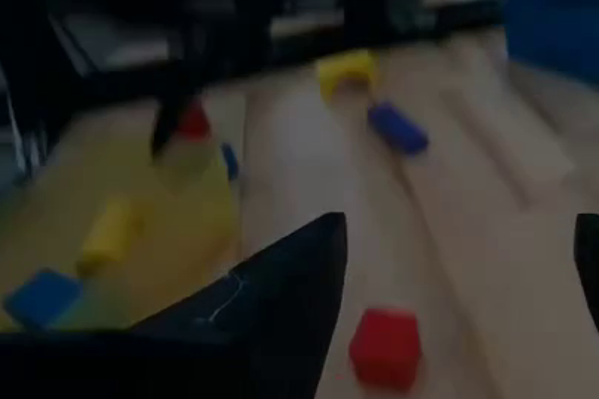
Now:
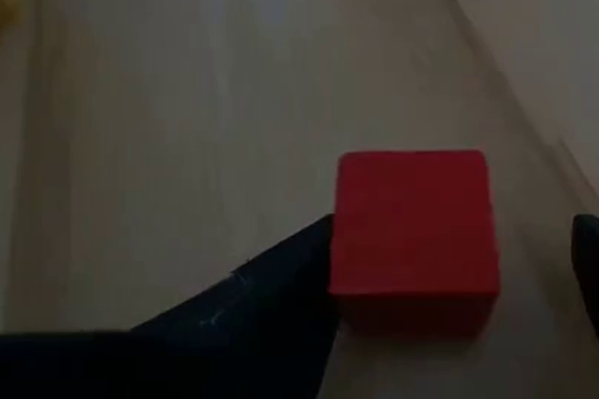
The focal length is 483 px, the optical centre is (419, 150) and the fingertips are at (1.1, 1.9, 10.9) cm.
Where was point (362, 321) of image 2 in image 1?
[363, 373]
